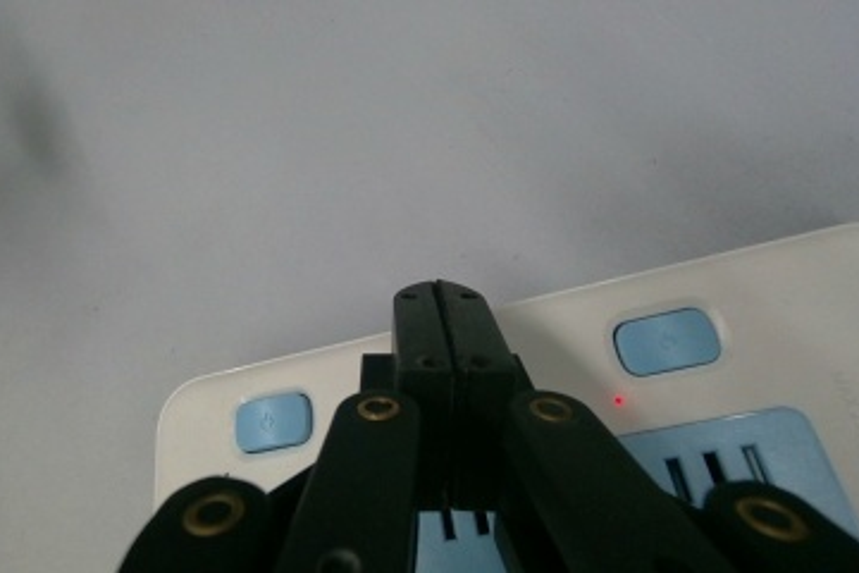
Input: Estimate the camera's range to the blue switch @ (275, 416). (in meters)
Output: around 0.116 meters
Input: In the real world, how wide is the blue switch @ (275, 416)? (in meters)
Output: around 0.012 meters
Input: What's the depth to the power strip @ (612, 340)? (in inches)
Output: around 4.0 inches
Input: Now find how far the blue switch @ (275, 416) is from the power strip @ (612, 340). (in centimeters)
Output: around 7.3 centimeters
